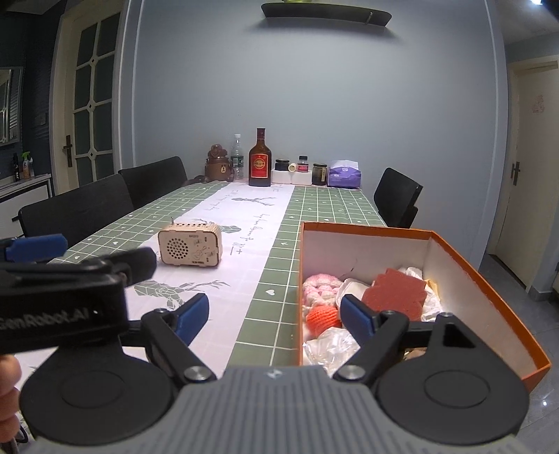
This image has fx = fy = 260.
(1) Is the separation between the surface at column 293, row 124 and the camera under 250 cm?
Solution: yes
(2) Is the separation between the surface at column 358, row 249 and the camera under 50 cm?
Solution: yes
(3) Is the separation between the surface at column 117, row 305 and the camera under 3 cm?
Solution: no
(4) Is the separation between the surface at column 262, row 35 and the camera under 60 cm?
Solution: no
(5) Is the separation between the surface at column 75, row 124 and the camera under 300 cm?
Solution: yes
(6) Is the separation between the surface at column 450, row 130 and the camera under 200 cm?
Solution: yes
